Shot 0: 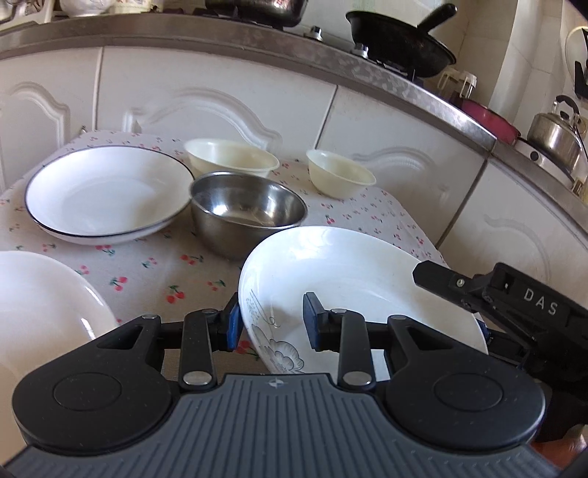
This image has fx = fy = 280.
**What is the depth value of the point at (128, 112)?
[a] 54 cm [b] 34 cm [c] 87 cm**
[b] 34 cm

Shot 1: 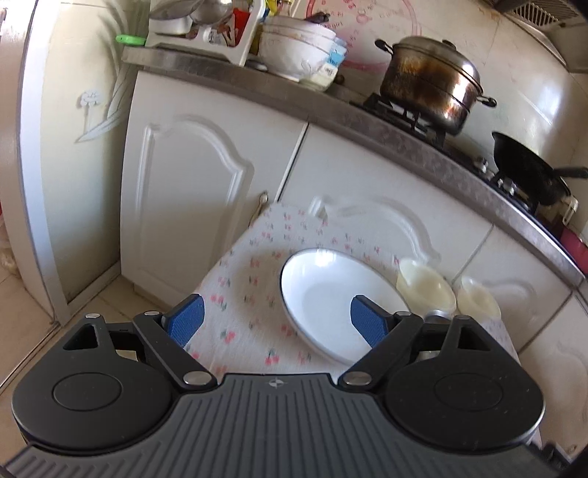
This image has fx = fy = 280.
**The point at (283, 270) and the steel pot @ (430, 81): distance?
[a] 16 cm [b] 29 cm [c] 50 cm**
[c] 50 cm

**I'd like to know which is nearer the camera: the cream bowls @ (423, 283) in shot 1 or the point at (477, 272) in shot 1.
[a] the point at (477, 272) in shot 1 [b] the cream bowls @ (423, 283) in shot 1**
[b] the cream bowls @ (423, 283) in shot 1

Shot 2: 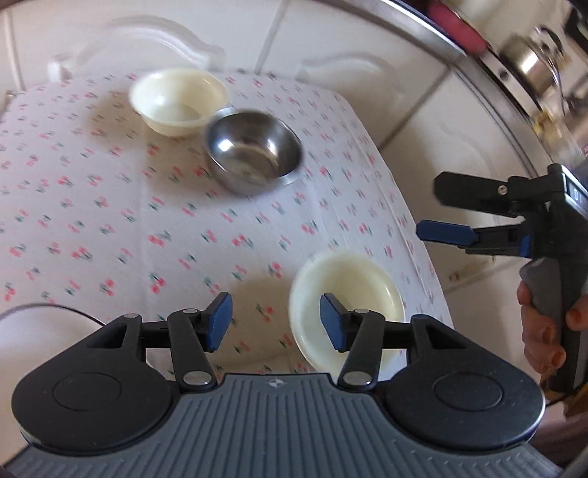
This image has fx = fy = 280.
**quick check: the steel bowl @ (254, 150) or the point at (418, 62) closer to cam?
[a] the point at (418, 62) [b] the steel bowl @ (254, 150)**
[b] the steel bowl @ (254, 150)

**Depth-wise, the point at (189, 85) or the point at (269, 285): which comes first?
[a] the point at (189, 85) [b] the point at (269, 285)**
[b] the point at (269, 285)

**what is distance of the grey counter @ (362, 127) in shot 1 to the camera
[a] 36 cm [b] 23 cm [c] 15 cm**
[a] 36 cm

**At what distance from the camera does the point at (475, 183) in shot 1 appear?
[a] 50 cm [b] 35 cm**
[b] 35 cm

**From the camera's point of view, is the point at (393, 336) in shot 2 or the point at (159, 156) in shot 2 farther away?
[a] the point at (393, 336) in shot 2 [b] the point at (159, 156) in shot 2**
[b] the point at (159, 156) in shot 2

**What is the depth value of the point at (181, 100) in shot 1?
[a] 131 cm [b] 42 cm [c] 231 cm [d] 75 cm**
[b] 42 cm

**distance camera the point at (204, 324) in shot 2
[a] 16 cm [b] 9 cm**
[b] 9 cm

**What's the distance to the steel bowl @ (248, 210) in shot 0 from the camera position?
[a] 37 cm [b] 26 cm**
[b] 26 cm

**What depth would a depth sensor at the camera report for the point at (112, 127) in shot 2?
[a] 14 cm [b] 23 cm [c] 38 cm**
[b] 23 cm

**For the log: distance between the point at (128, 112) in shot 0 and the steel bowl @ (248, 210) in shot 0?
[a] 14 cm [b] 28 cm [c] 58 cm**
[b] 28 cm

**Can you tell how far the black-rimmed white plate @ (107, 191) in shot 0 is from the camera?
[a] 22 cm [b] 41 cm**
[a] 22 cm

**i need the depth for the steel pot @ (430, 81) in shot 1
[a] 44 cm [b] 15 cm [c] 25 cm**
[a] 44 cm

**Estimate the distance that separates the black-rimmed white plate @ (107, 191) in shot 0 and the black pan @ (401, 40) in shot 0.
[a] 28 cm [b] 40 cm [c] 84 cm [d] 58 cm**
[d] 58 cm

